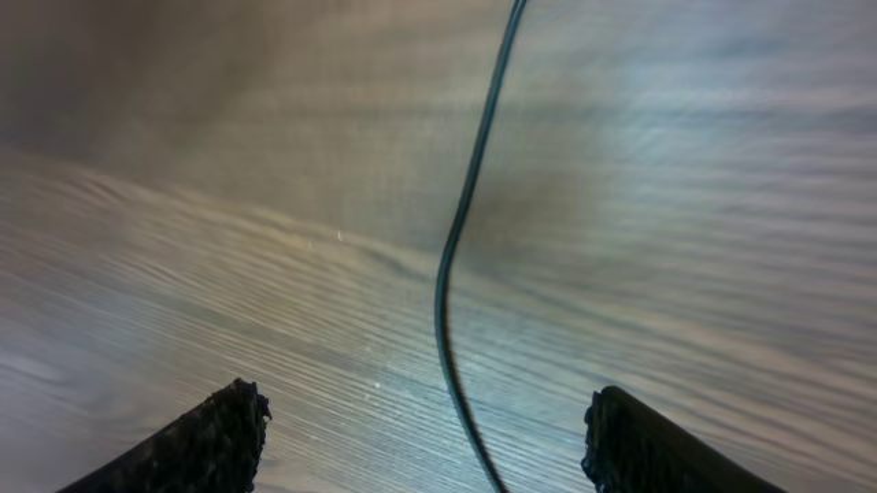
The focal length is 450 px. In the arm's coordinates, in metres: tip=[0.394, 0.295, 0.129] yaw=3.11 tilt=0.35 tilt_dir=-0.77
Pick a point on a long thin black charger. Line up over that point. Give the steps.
Long thin black charger: at (443, 280)
Going straight down, the gripper lands at: (506, 264)
Offset right in the image ≈ -0.033 m
Offset up in the image ≈ -0.011 m
Image right, in the arm's axes = (cos(yaw), sin(yaw)) = (cos(3.11), sin(3.11)) = (-1.000, 0.032)
Image up, in the arm's axes = (-sin(yaw), cos(yaw)) = (-0.032, -1.000)
Move = offset right × image right + offset up × image up = -0.033 × (-1.000, 0.032) + (-0.011) × (-0.032, -1.000) = (0.033, 0.010) m
Goal = tip + move = (0.394, 0.295) + (0.033, 0.010) = (0.427, 0.305) m
Distance to move = √(0.033² + 0.010²) = 0.034 m
Already lined up (within 0.02 m)? 0.034 ≥ 0.02, so no
